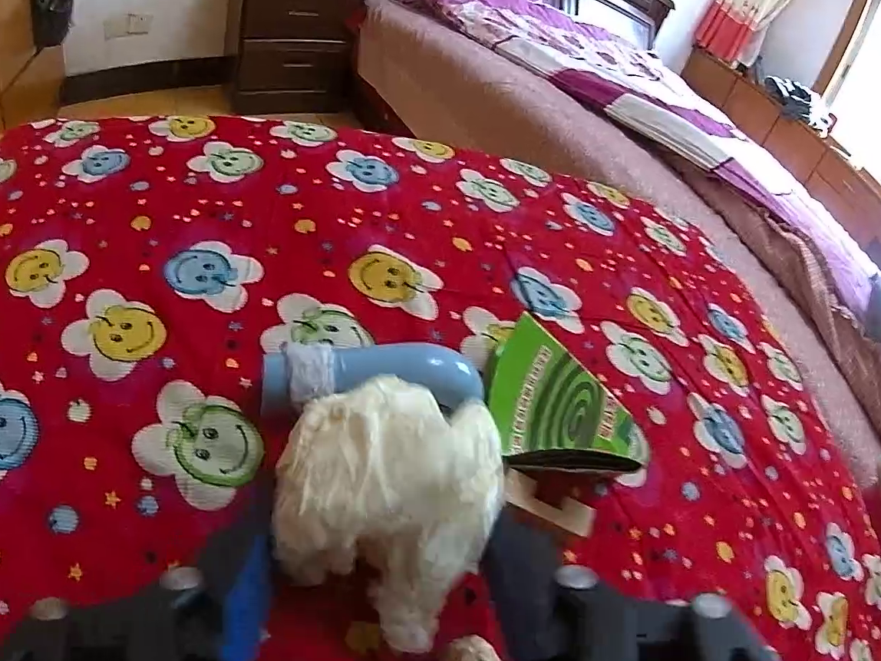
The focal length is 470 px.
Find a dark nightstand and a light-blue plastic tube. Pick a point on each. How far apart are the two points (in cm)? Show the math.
Dark nightstand: at (290, 44), depth ≈ 126.4 cm
Light-blue plastic tube: at (298, 374), depth ≈ 12.8 cm
Gap in the image plane ≈ 109.5 cm
Depth gap = 126.4 - 12.8 = 113.6 cm
Distance = sqrt(gap in the image plane^2 + depth gap^2) = sqrt(109.5^2 + 113.6^2) = 157.8 cm
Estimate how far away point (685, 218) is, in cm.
62.8
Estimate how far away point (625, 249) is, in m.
0.259
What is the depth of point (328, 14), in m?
1.222
